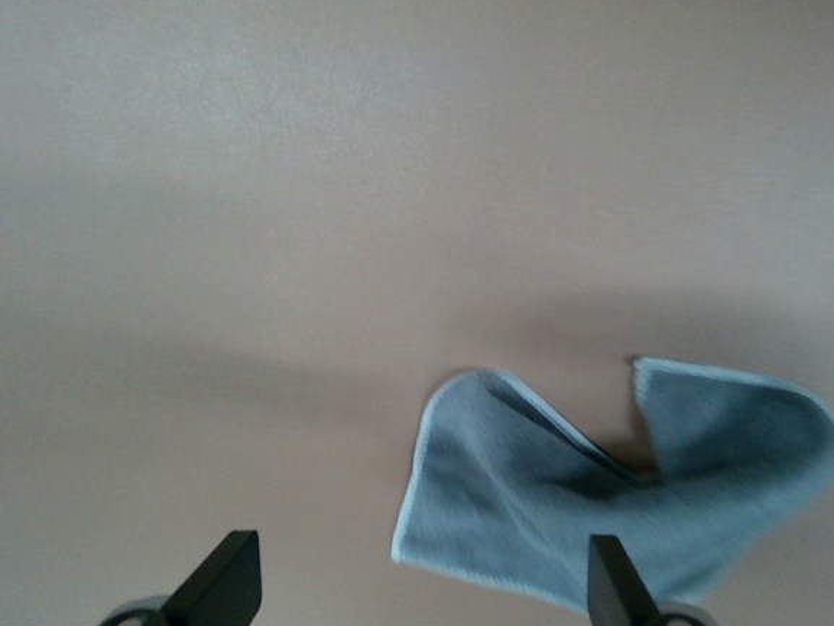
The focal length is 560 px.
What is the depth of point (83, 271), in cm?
28.3
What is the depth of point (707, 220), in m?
0.268
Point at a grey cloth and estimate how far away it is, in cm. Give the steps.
Pixel: (512, 489)
Edges: (417, 446), (790, 514)
Apparent size = sqrt((790 - 417)^2 + (514 - 446)^2) = 379 px
Real size ≈ 18.8 cm
Distance from the camera = focal length * real size / apparent size = 560 * 18.8 / 379 = 27.8 cm
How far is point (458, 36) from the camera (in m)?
0.252
